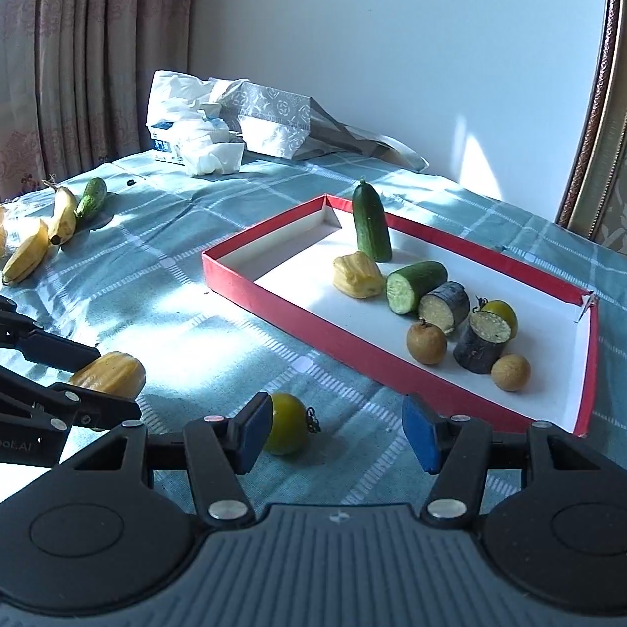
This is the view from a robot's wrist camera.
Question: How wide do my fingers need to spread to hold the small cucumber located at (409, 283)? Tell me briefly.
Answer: The physical width of the small cucumber located at (409, 283) comes out to 28 mm.

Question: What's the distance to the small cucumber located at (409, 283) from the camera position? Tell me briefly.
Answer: From the lens, the small cucumber located at (409, 283) is about 286 mm away.

